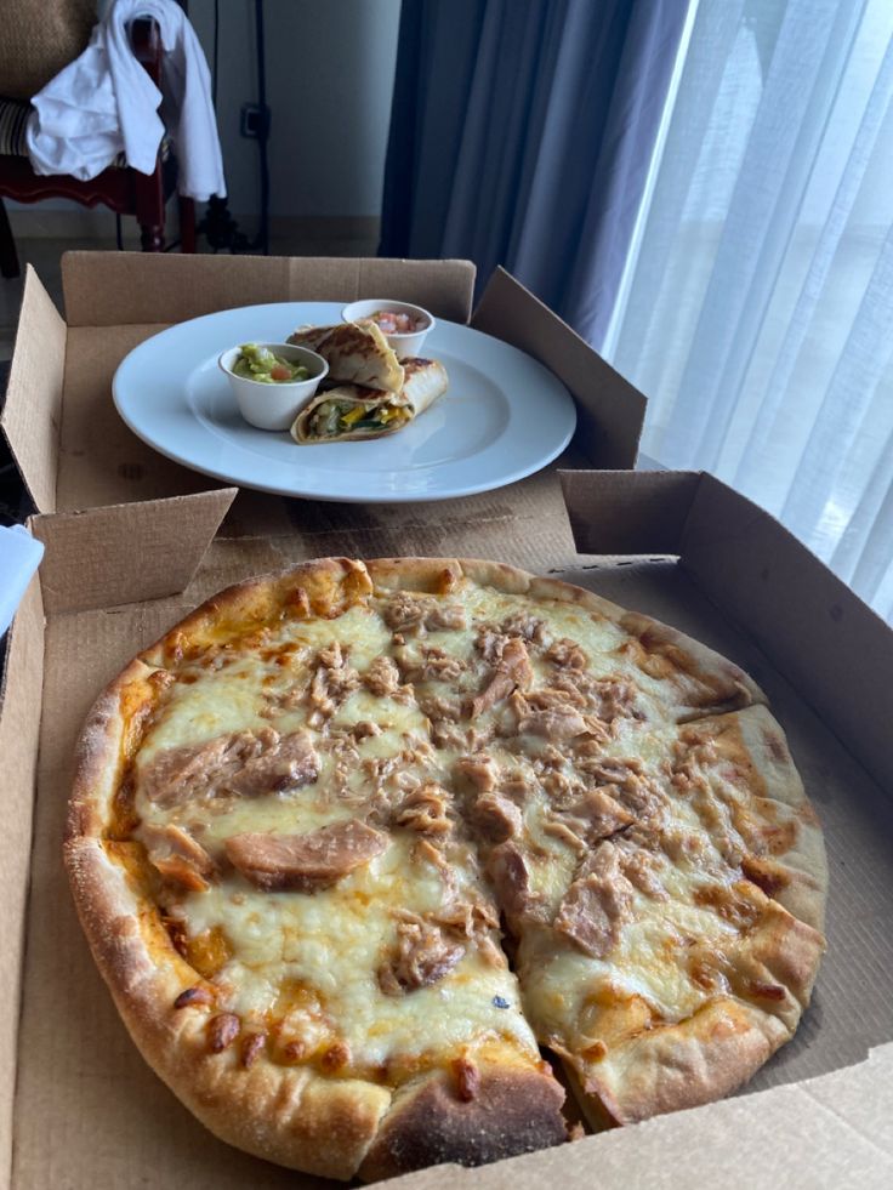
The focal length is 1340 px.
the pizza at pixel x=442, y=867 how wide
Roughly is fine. around 34 centimetres
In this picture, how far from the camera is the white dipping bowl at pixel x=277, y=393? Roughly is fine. around 81 centimetres
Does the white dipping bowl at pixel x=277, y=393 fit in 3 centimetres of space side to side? no
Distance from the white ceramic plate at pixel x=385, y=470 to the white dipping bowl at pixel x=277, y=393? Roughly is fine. around 8 centimetres
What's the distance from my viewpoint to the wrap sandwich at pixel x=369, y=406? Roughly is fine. around 84 centimetres
